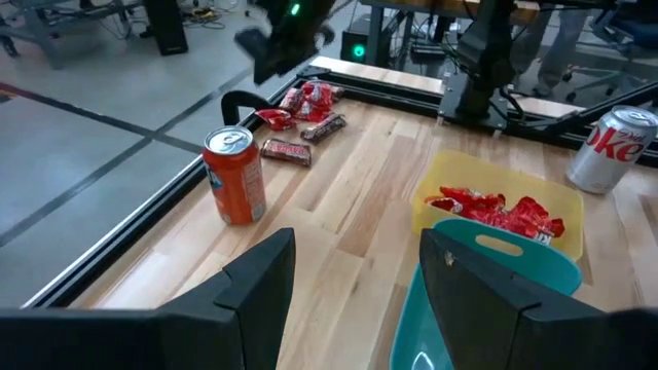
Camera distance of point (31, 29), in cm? 270.9 centimeters
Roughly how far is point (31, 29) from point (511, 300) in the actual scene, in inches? 152.3 inches
